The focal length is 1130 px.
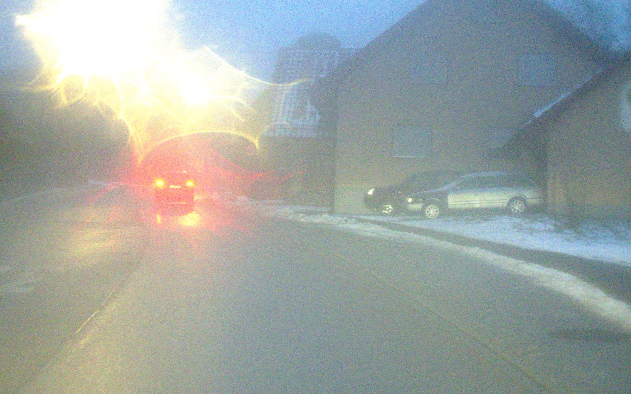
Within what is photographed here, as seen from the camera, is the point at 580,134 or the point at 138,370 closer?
the point at 138,370

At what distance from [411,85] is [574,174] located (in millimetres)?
8678

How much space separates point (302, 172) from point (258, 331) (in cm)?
3919

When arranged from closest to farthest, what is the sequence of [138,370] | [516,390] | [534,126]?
[516,390], [138,370], [534,126]

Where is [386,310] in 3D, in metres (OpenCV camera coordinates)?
(0.84, 1.35, 12.93)

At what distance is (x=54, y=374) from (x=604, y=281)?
31.0 feet

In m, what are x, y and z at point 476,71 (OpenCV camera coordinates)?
(5.99, -4.46, 41.35)

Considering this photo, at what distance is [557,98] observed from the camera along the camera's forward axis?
135 feet

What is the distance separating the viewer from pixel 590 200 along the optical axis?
34791 millimetres

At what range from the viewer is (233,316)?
12552mm

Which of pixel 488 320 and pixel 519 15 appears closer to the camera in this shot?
pixel 488 320

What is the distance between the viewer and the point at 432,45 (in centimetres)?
4150

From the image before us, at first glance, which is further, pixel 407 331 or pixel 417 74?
pixel 417 74

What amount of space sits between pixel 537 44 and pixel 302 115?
480 inches

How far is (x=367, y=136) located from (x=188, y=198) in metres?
10.2

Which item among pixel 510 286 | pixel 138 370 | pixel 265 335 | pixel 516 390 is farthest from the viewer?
pixel 510 286

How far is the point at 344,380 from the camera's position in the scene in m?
8.66

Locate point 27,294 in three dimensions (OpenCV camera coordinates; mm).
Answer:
(-3657, 1294, 14399)

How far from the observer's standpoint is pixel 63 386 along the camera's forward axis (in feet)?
26.8

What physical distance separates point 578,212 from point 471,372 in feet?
87.8

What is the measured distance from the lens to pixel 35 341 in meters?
10.5

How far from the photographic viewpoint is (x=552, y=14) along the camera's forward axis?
135 feet

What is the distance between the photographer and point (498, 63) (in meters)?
41.3
